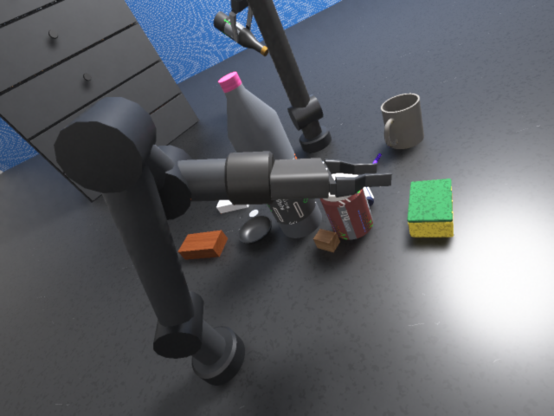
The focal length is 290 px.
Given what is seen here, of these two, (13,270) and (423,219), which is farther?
(13,270)

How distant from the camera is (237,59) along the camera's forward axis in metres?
2.37

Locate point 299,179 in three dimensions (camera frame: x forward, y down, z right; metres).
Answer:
(0.259, -0.025, 0.020)

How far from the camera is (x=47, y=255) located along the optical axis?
103.4 cm

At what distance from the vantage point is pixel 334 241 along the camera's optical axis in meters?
0.51

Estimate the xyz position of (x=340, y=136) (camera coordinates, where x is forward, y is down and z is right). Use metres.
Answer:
(0.797, -0.195, 0.174)

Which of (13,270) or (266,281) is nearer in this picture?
(266,281)

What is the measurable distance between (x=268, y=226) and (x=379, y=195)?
0.772ft

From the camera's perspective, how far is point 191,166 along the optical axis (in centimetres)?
29.3

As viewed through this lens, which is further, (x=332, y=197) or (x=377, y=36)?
(x=377, y=36)

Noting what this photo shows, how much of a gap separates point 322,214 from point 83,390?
543 millimetres

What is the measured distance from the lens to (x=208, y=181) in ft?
0.95

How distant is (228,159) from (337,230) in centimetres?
28.5

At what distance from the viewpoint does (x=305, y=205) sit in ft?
1.76

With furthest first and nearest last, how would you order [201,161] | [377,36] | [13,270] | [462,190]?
[377,36]
[13,270]
[462,190]
[201,161]

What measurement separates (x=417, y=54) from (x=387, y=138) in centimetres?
58.6

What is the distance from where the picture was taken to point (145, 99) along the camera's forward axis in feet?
4.24

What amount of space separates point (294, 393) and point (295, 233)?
0.890 ft

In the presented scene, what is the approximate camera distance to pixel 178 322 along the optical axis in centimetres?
34.9

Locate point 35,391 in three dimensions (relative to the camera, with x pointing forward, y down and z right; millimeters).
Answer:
(568, 356, -471)

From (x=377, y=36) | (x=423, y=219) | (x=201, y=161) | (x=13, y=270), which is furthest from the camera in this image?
(x=377, y=36)

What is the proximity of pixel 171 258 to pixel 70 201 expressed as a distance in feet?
4.59

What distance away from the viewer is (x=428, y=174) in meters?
0.56
